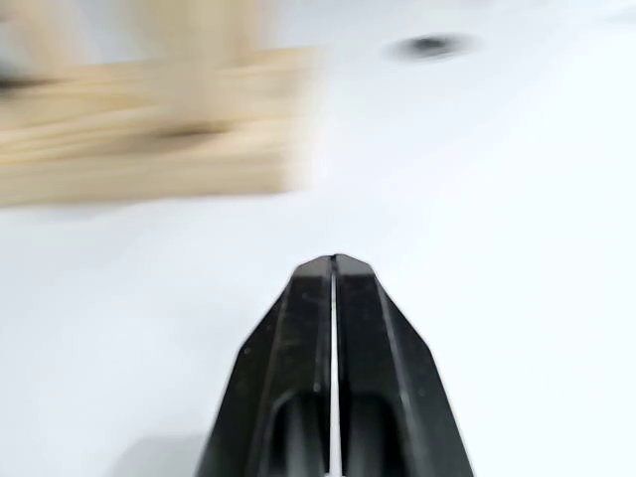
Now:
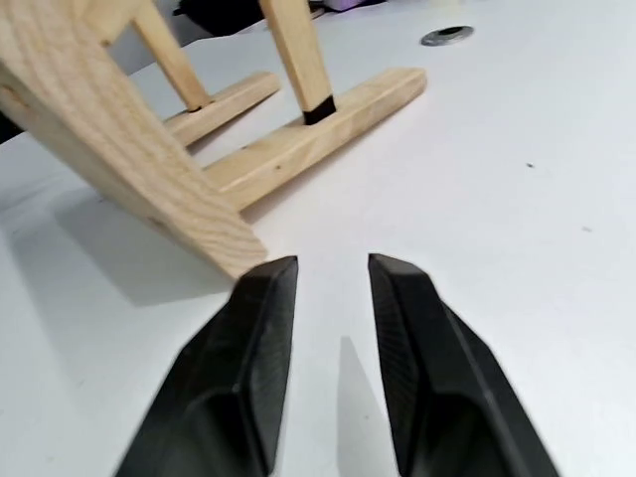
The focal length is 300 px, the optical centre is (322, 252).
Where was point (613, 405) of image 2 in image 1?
out of view
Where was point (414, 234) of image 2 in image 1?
out of view
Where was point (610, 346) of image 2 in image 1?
out of view
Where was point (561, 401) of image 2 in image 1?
out of view
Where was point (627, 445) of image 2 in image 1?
out of view
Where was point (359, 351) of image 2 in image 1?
out of view
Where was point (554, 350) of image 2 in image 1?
out of view
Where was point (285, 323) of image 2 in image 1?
on the gripper
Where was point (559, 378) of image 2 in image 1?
out of view
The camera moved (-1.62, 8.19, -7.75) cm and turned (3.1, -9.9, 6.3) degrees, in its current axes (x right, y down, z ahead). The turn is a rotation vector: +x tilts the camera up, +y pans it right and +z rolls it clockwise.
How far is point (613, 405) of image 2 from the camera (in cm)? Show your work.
Match in image 1: out of view, so can't triangulate
Depth ~ 9.0 cm
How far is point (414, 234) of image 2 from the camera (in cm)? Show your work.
Match in image 1: out of view, so can't triangulate
Depth ~ 15.2 cm
